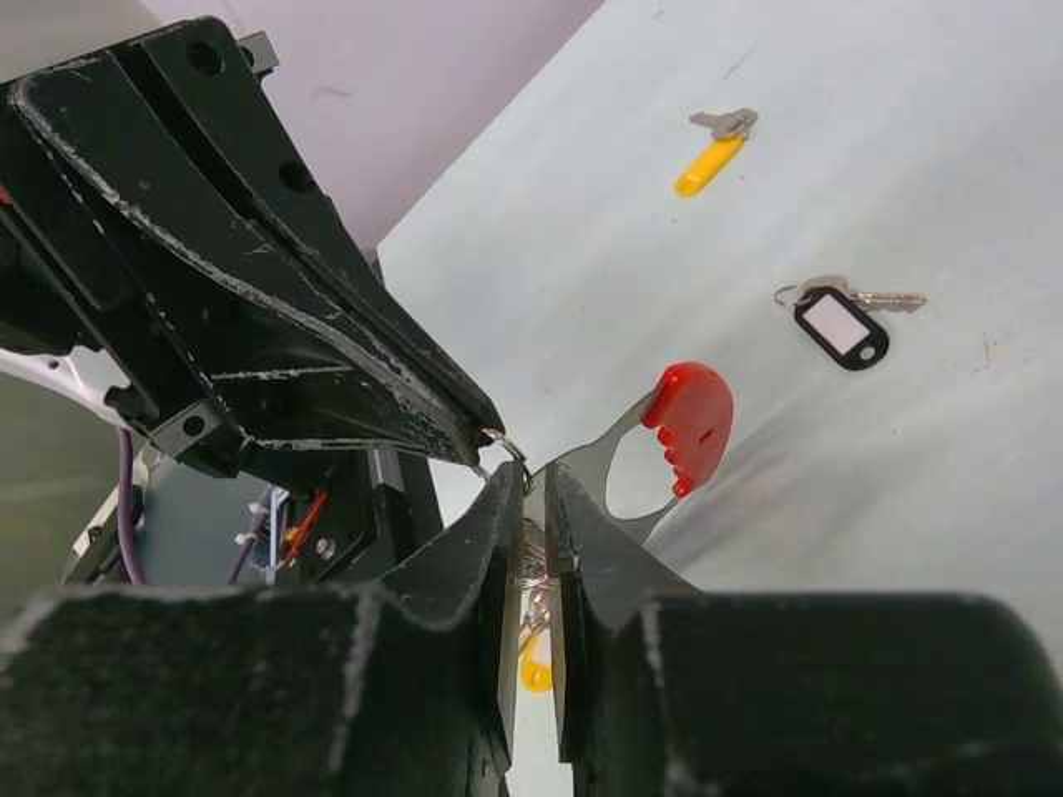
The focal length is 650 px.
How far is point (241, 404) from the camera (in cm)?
17.8
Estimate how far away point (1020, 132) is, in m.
0.260
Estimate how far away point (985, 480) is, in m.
0.210
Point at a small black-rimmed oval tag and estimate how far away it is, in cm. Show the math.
Pixel: (842, 331)
Opposite edges: (823, 349), (859, 309)
Size in pixels = sqrt((859 - 823)^2 + (349 - 309)^2) = 54 px
True size ≈ 2.2 cm
Depth = focal length * true size / size in pixels = 650 * 2.2 / 54 = 26.5 cm
